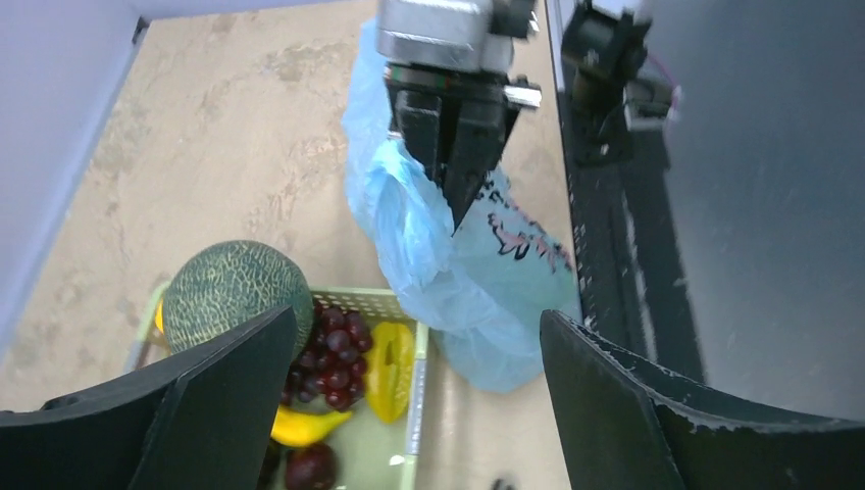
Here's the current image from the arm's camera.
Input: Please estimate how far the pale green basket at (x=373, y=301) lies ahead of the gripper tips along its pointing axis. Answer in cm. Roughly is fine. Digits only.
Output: 17
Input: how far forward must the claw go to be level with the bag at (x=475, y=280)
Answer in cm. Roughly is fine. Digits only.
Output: 11
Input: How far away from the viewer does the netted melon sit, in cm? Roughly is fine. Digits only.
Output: 33
